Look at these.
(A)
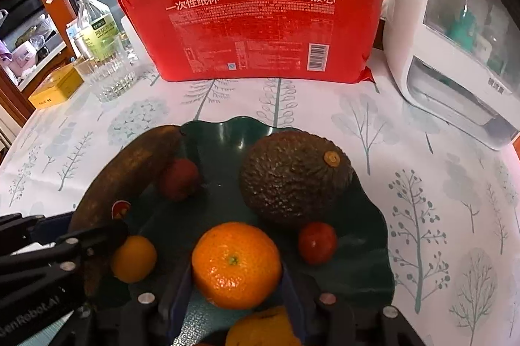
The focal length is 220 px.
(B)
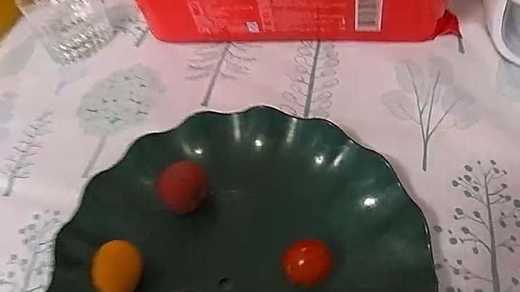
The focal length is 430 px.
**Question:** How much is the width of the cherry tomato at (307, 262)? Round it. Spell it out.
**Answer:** Three centimetres.

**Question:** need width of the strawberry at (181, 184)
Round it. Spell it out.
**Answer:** Four centimetres.

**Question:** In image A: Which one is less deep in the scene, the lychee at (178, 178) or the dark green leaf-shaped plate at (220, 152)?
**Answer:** The lychee.

